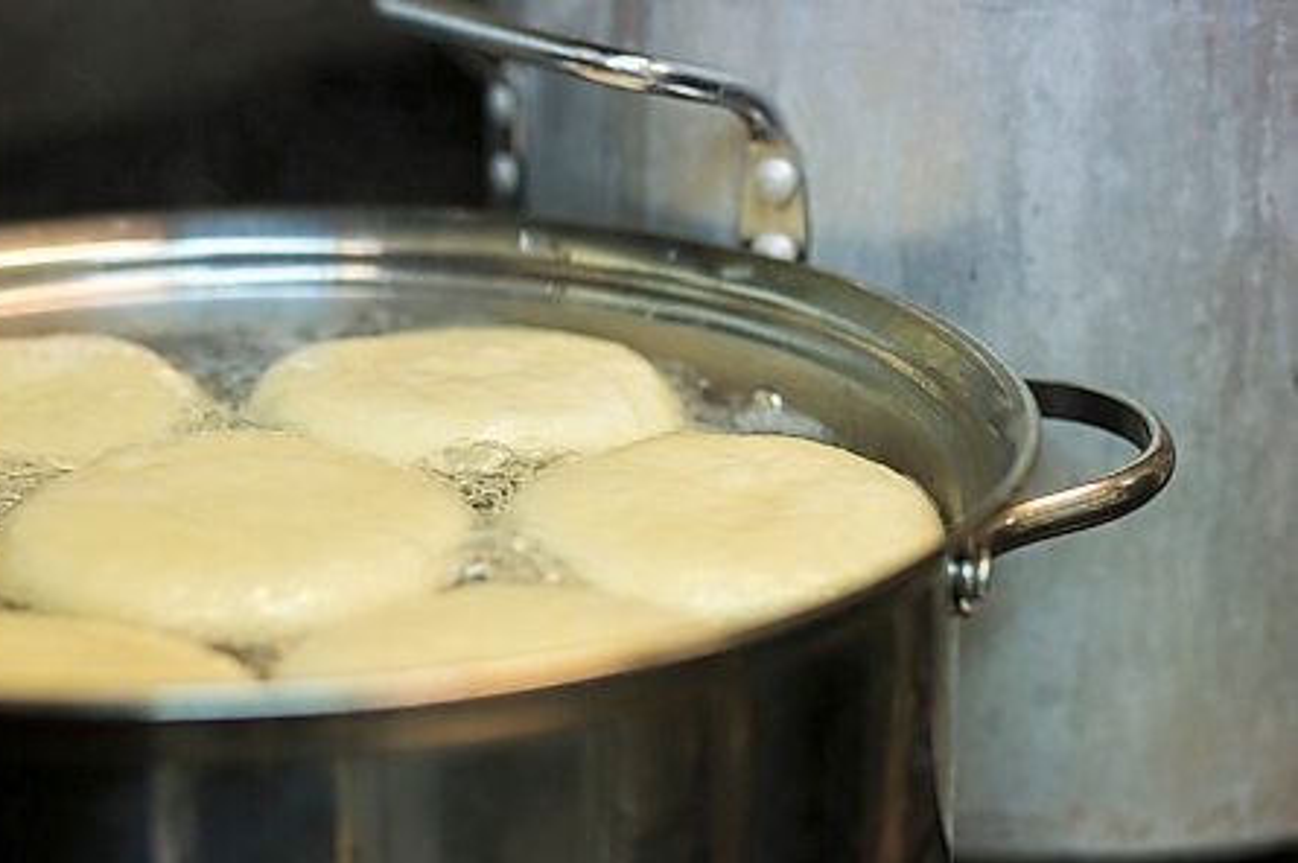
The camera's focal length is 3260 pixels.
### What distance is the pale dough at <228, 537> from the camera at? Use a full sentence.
As far as I can tell, the pale dough at <228, 537> is 71.1 cm from the camera.

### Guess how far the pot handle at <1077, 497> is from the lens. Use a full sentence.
The camera sees the pot handle at <1077, 497> at a depth of 69.3 cm.

